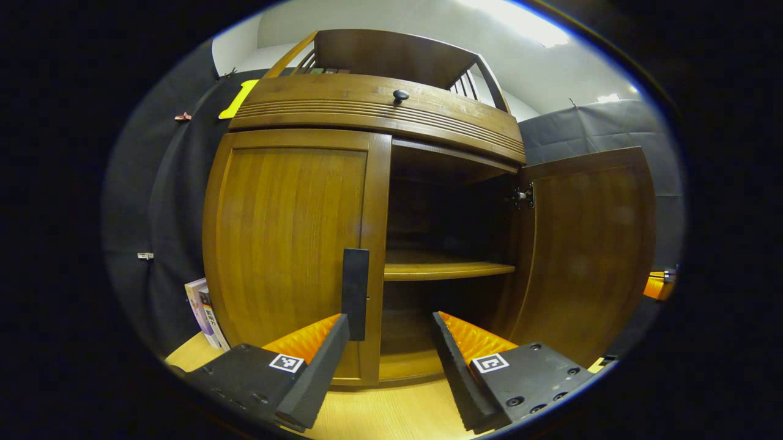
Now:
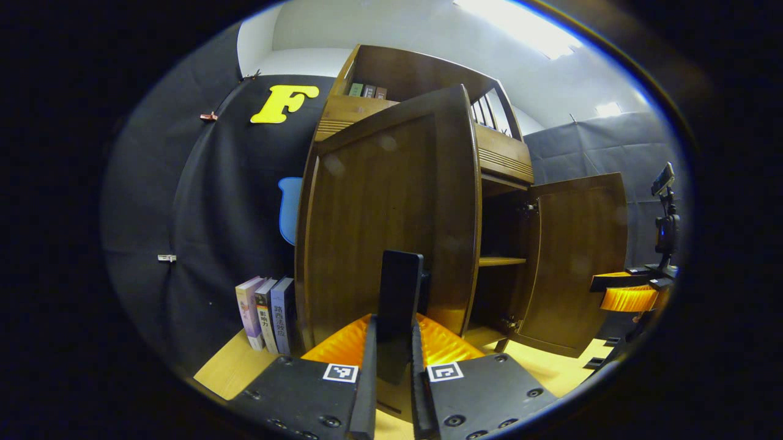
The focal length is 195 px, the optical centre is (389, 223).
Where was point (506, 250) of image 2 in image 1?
[490, 253]
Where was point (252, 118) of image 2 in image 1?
[220, 115]
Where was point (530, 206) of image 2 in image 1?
[521, 195]
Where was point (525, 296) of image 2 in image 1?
[512, 316]
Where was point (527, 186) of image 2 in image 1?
[517, 168]
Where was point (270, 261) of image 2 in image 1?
hidden
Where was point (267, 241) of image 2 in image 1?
hidden
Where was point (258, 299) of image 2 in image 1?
[202, 297]
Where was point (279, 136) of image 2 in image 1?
hidden
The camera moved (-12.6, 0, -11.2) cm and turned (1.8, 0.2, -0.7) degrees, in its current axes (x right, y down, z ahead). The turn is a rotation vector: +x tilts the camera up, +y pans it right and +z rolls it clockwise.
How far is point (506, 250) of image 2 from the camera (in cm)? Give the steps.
Same point in image 1: (490, 253)
Lens distortion: too large to triangulate
Depth ≈ 51.1 cm
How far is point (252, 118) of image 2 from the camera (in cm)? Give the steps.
Same point in image 1: (220, 115)
Lens distortion: too large to triangulate
Depth ≈ 63.3 cm
